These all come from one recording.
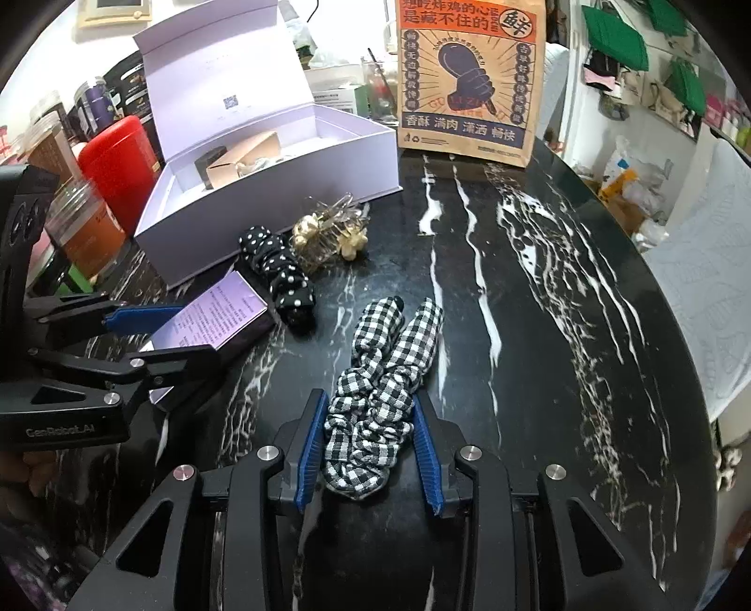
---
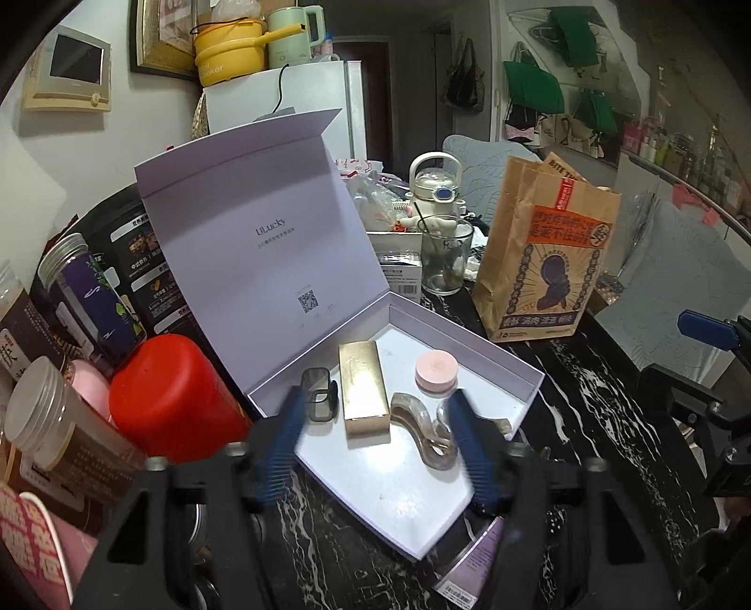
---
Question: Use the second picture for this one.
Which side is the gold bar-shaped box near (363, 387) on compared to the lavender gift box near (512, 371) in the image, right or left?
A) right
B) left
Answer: B) left

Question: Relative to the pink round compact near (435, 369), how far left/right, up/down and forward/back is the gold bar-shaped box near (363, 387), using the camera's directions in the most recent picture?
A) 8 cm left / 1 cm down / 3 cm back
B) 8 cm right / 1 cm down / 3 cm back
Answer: A) 8 cm left / 1 cm down / 3 cm back

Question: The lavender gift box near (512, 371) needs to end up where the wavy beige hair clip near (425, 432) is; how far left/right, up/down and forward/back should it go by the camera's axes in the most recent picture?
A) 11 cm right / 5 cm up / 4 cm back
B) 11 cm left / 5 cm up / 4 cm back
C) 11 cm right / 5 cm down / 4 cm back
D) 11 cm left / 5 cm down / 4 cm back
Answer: D) 11 cm left / 5 cm down / 4 cm back

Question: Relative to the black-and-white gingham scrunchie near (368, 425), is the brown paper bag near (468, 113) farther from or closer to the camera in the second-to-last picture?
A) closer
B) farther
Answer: B) farther

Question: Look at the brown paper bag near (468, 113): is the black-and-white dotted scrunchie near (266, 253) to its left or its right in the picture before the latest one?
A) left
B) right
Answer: A) left

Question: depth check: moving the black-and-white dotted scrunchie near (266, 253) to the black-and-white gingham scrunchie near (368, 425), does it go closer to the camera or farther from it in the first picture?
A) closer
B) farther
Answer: A) closer

